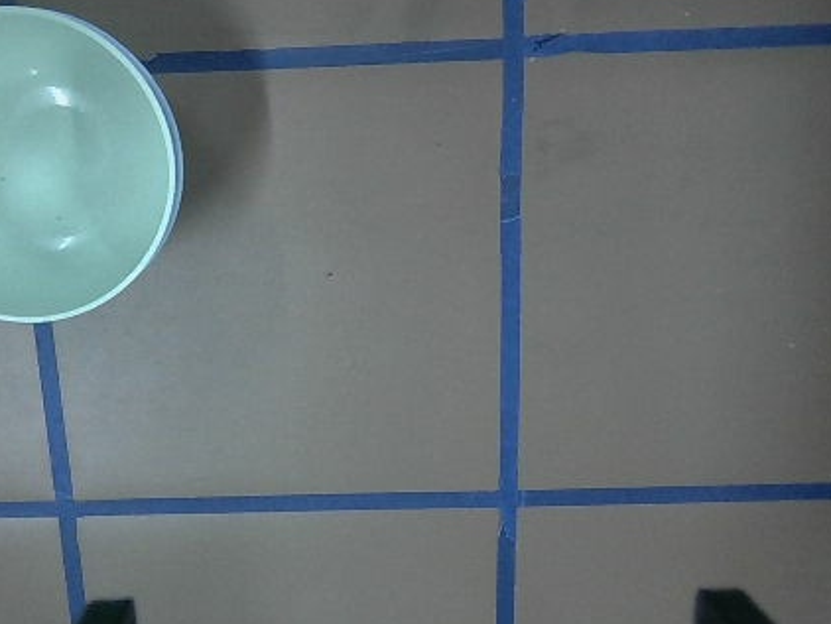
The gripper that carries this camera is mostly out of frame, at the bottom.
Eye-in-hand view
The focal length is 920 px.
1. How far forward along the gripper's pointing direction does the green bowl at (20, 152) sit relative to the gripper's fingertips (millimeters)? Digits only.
305
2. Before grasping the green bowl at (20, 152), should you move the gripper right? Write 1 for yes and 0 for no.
0
